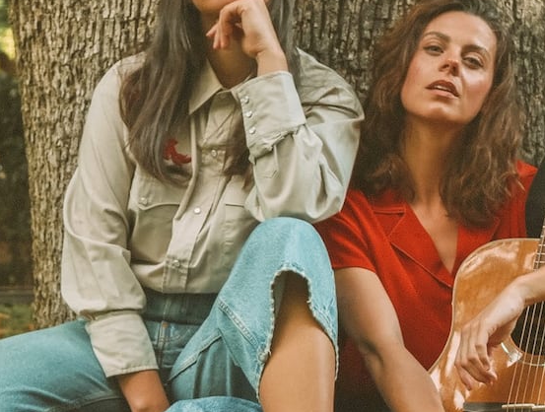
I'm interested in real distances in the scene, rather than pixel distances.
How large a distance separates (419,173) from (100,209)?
0.93 meters

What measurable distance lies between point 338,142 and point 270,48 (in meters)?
0.33

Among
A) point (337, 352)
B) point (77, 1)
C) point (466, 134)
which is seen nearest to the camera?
point (337, 352)

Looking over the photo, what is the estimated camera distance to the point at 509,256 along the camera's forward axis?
3395 millimetres

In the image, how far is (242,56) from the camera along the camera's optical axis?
3.55 metres

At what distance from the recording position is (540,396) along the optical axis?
318cm

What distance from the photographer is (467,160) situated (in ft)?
11.5

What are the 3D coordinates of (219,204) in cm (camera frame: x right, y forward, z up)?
(-15, 340, 0)

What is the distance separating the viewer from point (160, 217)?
3.49m

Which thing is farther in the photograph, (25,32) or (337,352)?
(25,32)

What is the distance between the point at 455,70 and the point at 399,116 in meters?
0.23

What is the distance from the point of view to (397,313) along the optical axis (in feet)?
11.3

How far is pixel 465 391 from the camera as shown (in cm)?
325

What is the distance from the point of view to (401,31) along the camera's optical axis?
12.0ft

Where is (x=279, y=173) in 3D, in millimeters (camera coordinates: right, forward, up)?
(19, 3211, 84)

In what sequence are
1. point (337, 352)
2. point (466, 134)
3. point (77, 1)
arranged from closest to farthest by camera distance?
point (337, 352), point (466, 134), point (77, 1)

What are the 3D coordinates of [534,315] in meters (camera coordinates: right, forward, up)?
(0.74, 3.38, -0.31)

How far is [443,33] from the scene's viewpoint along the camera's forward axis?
11.7ft

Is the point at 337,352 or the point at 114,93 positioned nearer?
the point at 337,352

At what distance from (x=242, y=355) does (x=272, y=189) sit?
18.0 inches

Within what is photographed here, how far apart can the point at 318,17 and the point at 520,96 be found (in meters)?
0.73

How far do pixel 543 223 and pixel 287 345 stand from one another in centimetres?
94
